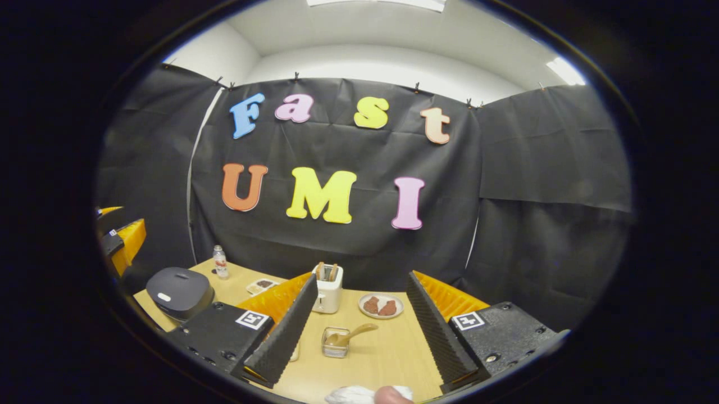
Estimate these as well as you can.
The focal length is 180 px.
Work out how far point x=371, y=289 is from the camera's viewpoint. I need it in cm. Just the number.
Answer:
94.4
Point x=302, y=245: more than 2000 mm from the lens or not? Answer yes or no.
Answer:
no
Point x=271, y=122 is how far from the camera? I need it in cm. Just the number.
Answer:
92.2
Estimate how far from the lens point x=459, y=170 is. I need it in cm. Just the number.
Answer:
97.6
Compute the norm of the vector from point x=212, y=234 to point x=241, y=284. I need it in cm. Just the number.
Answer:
48.6
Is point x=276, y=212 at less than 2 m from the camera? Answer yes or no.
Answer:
yes
